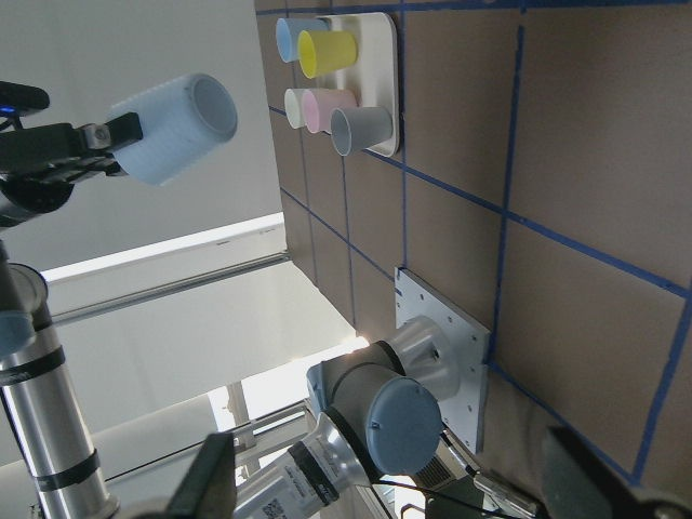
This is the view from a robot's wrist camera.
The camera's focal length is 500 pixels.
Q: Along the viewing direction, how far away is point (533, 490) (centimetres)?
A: I'd say 74.3 cm.
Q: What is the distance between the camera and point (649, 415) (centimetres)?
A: Maybe 51.8 cm.
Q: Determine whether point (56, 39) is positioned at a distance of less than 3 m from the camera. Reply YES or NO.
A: YES
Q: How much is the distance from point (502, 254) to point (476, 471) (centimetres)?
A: Approximately 41.8 cm.
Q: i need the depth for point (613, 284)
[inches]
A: It's roughly 20.3 in from the lens.
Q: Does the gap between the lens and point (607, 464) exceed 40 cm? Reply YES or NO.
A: YES
